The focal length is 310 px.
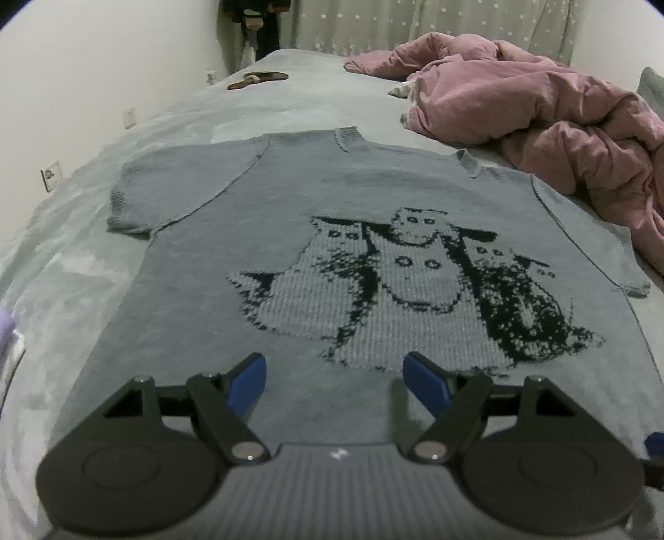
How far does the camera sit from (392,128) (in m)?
0.473

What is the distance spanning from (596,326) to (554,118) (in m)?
0.343

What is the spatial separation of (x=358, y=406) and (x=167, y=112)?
59.6 cm

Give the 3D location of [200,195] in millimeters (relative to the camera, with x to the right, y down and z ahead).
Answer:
(-132, -87, 267)

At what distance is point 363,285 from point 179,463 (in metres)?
0.176

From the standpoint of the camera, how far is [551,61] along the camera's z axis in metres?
0.432

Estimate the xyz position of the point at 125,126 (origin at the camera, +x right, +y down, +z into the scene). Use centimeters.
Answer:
(-96.3, -72.6, 101.4)

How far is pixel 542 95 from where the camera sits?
0.320m

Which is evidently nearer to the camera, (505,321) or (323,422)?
(323,422)

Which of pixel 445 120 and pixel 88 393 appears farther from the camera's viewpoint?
pixel 445 120

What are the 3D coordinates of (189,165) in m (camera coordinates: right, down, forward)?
(-0.167, -0.136, 0.299)

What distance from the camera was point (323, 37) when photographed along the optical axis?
5.706 feet

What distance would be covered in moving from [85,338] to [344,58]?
1.439 metres

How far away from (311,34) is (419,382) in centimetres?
249.4

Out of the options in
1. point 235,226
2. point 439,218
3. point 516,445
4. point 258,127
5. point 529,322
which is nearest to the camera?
point 516,445

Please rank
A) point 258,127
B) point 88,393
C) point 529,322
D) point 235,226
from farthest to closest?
1. point 258,127
2. point 235,226
3. point 529,322
4. point 88,393

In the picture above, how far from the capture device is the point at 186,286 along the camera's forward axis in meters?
0.196

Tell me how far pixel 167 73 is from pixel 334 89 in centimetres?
123.5

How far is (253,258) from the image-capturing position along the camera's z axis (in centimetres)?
22.1

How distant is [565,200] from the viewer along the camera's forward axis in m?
0.344

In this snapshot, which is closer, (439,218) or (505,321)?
(505,321)

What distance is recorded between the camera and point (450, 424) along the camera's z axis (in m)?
0.069

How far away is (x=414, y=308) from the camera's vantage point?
205 millimetres
